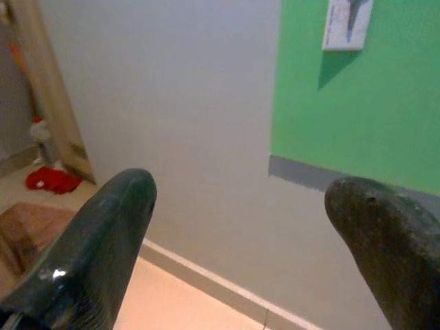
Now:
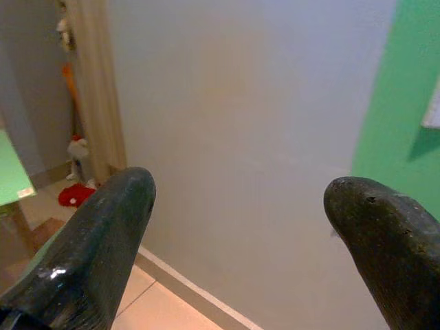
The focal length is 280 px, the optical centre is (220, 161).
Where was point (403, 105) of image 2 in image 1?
[306, 30]
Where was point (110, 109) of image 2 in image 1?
[61, 84]
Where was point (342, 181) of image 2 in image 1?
on the gripper
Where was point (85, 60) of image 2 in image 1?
[27, 32]
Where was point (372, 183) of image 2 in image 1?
on the gripper
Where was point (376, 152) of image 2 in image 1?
[290, 85]
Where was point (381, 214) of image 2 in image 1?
on the gripper
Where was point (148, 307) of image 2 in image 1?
hidden
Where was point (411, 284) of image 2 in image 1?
on the gripper
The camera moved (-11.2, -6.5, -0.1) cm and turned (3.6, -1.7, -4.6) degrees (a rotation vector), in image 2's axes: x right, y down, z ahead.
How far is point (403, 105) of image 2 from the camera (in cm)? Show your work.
Same point in image 1: (306, 30)
Lens distortion: small
Corrected for the turn = (306, 30) rotated by (-3.6, 1.7, 4.6) degrees = (322, 57)
Shift in x = 322 - 403 = -81 px
Pixels from centre = 322 - 220 = 102 px
Depth = (focal length * move right - pixels from centre * move ahead) / shift = (280 * (-11.2) - 102 * (-0.1)) / (-81) = (-3136 - (-10.2)) / (-81) = -3125.8 / (-81) = 38.6 cm
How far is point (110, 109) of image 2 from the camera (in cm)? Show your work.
Same point in image 1: (61, 84)
Lens distortion: small
Corrected for the turn = (61, 84) rotated by (-3.6, 1.7, 4.6) degrees = (80, 92)
Shift in x = 80 - 110 = -30 px
Pixels from centre = 80 - 220 = -140 px
Depth = (focal length * move right - pixels from centre * move ahead) / shift = (280 * (-11.2) - (-140) * (-0.1)) / (-30) = (-3136 - 14) / (-30) = -3150 / (-30) = 105.0 cm
